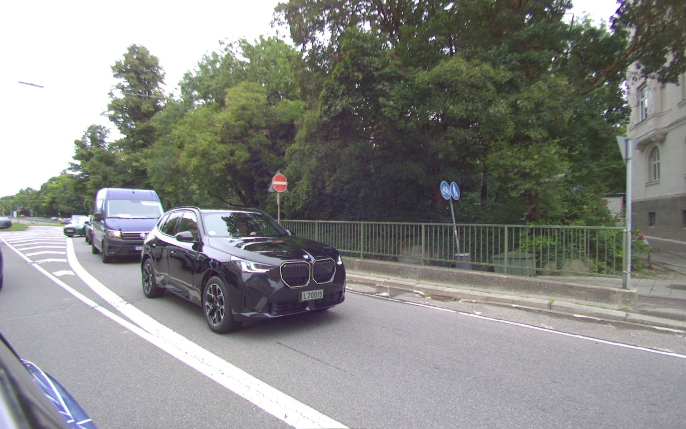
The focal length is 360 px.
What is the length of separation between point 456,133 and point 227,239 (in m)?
10.7

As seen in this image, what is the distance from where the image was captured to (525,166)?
11272mm

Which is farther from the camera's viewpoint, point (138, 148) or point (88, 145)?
point (88, 145)

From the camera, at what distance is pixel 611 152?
12922 millimetres

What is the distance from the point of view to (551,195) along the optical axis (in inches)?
473

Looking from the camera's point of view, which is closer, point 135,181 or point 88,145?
point 135,181

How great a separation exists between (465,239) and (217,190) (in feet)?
64.8

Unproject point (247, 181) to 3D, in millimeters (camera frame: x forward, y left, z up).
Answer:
(27569, 6978, 2422)

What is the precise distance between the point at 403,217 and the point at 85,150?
60483mm

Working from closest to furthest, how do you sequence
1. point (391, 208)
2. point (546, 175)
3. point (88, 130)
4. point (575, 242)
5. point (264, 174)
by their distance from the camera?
point (546, 175)
point (575, 242)
point (391, 208)
point (264, 174)
point (88, 130)

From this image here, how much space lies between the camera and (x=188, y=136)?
21.4 metres

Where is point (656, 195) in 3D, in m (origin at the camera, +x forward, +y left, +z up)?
(21.99, -19.64, 1.11)

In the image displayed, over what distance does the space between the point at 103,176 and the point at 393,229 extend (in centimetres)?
3670

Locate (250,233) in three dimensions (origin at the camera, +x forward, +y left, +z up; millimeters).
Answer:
(6297, 1539, -351)

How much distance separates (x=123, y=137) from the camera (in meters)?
40.0

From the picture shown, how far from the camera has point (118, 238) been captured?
37.1 ft

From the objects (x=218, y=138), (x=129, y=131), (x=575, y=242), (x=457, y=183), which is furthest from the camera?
(x=129, y=131)

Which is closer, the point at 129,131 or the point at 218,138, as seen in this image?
the point at 218,138

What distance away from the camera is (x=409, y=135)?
11.0 meters

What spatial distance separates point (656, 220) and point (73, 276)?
2974 cm

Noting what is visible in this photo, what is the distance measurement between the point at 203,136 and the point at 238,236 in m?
14.5

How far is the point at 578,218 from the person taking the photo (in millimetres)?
13919

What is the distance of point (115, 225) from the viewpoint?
37.7 feet
